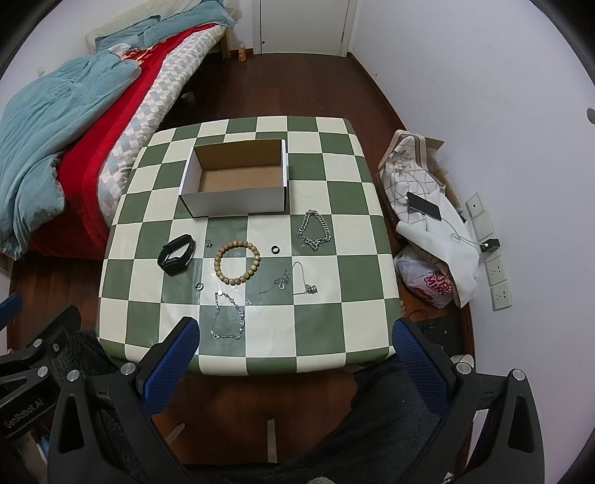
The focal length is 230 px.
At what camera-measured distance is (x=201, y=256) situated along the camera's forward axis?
1.169 feet

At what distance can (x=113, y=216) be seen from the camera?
43.1cm

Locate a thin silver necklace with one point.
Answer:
(228,317)

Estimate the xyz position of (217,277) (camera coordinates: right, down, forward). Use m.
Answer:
(-0.123, 0.038, 0.345)

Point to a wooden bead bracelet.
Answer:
(237, 262)

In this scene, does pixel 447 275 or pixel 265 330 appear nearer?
pixel 265 330

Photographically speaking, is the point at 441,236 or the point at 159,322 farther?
the point at 441,236

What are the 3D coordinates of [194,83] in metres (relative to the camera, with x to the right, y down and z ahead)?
(-0.791, -1.323, 1.298)

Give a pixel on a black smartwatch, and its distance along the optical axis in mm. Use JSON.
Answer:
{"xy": [176, 255], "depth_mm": 354}

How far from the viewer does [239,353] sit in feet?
1.00

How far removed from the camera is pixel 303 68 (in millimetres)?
1432

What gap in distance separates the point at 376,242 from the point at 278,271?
0.578ft

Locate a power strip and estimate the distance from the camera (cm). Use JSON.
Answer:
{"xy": [490, 253], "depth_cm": 59.0}

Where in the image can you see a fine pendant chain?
[312, 289]

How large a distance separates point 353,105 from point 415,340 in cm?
155.8

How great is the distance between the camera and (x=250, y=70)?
138.5 centimetres

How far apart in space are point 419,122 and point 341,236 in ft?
3.31

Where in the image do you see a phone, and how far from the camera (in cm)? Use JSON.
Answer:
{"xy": [424, 205], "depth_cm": 70.6}

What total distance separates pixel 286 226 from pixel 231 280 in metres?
0.13

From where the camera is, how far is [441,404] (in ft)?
0.18

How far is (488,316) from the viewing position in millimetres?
583

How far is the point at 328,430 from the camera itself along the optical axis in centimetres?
59.9

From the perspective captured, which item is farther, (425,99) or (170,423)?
(425,99)
